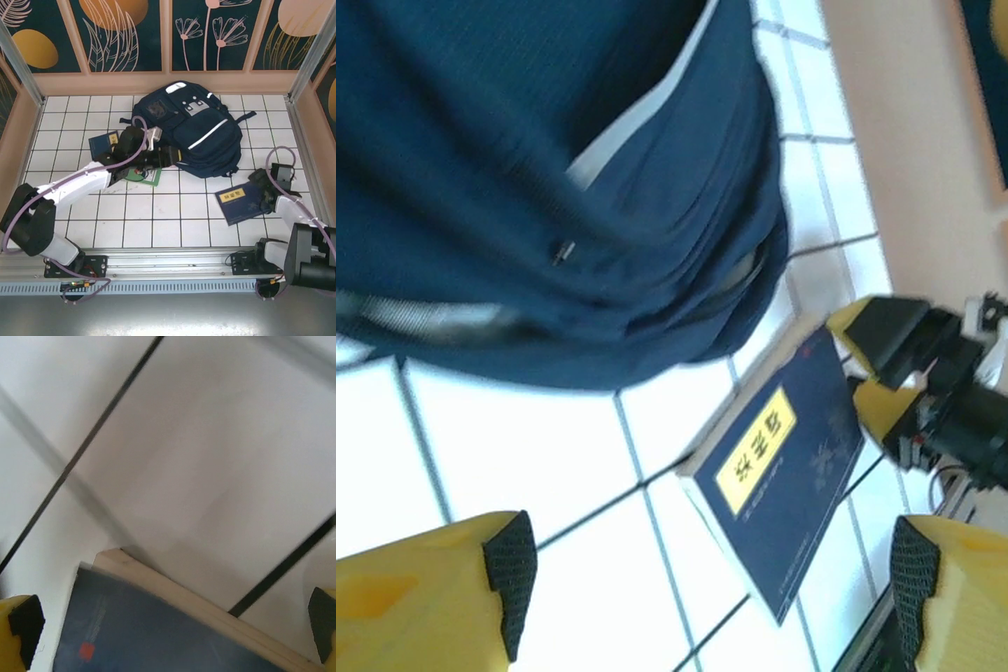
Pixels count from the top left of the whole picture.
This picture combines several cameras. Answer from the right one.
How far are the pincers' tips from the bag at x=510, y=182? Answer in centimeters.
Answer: roughly 13.3 centimetres
